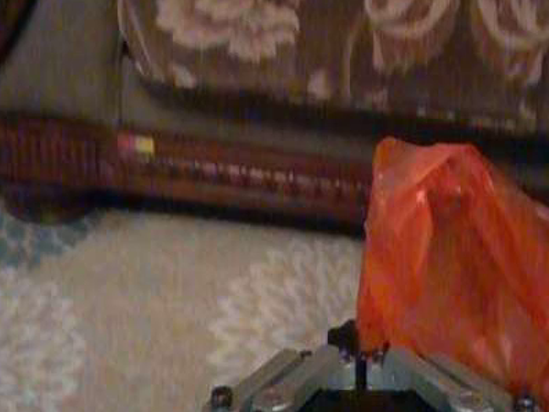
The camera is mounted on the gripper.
- Could you work out the distance between the spot at column 46, row 136 and the spot at column 221, row 38? Measure in cm. A rough figure will do.
- In the real scene, the spot at column 46, row 136 and the spot at column 221, row 38 are separated by 34 cm, point to point.
- Could you work out the distance between the spot at column 441, row 91 and the spot at column 130, row 80? Measure in cm. A rough figure will do.
- In the real scene, the spot at column 441, row 91 and the spot at column 130, row 80 are separated by 48 cm, point to point.
- Could you work out the distance between the spot at column 119, row 397 and the spot at column 223, row 21? Measure in cm. A rough figure will do.
- In the real scene, the spot at column 119, row 397 and the spot at column 223, row 21 are separated by 40 cm, point to point.
- Of the spot at column 221, row 38 and the spot at column 51, row 170, which is a longer way from the camera?
- Comparing the spot at column 221, row 38 with the spot at column 51, row 170, the object at greater depth is the spot at column 51, row 170.
- Which is farther away in this picture, the spot at column 223, row 21 or the spot at column 130, row 80?
- Checking the spot at column 223, row 21 against the spot at column 130, row 80, the farther from the camera turns out to be the spot at column 130, row 80.
- How far away from the viewer does the spot at column 119, row 397 sit? Measure in cm. A rough figure will do.
- In this image, the depth of the spot at column 119, row 397 is roughly 62 cm.
- Find the depth of the spot at column 441, row 91. Measure in cm. A rough figure will do.
- The spot at column 441, row 91 has a depth from the camera of 63 cm.
- Depth to the spot at column 46, row 136, please. Measure in cm. A rough figure will do.
- Measured from the camera, the spot at column 46, row 136 is 77 cm away.
